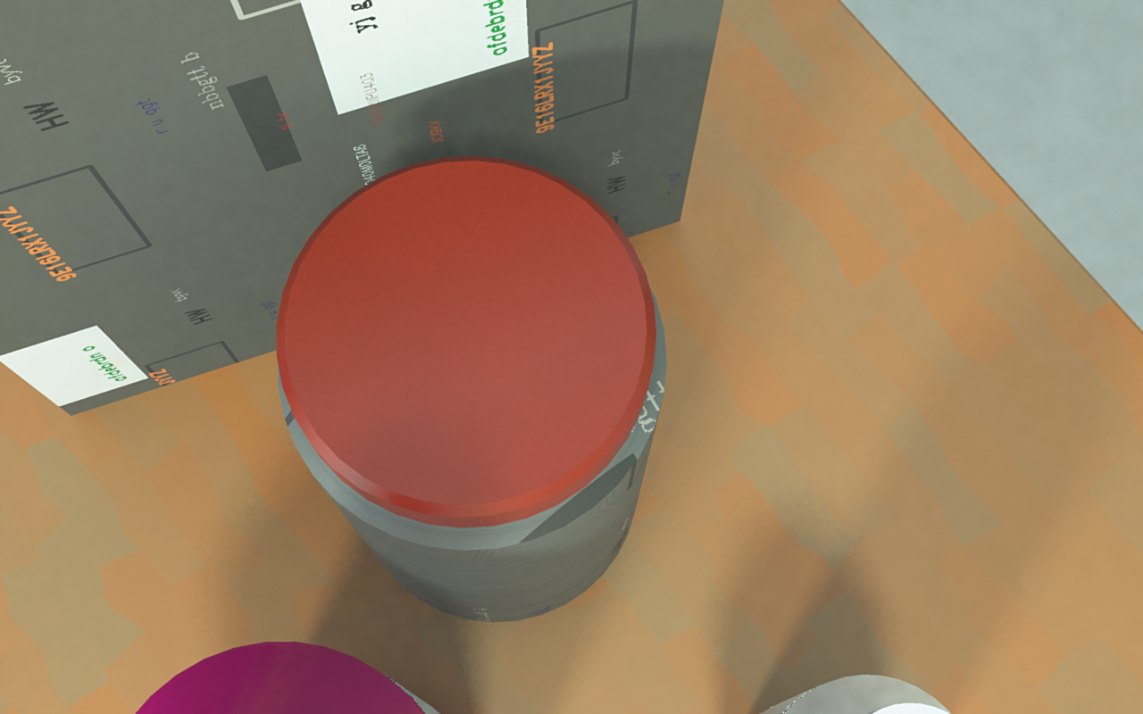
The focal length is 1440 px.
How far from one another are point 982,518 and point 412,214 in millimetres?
216

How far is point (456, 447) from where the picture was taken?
0.894 feet

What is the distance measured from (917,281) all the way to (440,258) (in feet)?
0.675

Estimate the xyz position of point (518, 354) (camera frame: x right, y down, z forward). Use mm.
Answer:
(-10, 0, 278)

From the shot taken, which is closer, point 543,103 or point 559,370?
point 559,370

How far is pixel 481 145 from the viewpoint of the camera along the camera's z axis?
1.150 ft

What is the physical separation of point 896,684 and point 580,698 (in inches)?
4.55

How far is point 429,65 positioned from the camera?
306 millimetres

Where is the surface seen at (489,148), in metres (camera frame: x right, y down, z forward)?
(-0.020, -0.051, 0.353)

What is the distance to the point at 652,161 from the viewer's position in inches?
15.54

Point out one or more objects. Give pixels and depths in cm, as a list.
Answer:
- jar (475, 380): 27.6 cm

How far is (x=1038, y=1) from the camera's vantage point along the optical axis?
1.536 metres

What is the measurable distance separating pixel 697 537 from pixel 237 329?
0.145 m

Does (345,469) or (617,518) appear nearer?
(345,469)

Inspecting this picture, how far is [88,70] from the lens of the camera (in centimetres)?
26.6

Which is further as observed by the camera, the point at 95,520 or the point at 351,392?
the point at 95,520

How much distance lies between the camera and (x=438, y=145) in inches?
13.49

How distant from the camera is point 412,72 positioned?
0.306m
